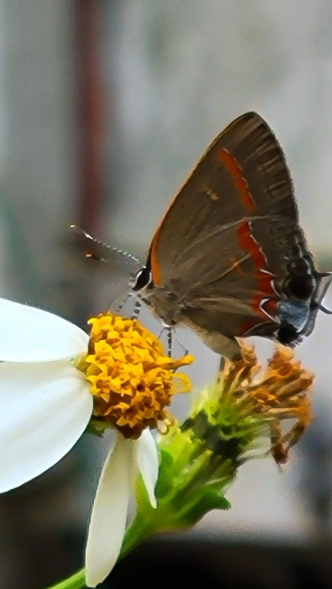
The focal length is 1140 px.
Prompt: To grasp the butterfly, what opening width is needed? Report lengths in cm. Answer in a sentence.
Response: My estimate is 1.2 cm.

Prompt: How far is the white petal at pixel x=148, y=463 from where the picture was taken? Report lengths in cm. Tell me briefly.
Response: About 6.7 cm.

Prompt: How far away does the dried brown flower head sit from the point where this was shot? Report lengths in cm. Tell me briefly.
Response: About 7.1 cm.

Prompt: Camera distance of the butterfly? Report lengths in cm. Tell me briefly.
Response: Close to 7.8 cm.

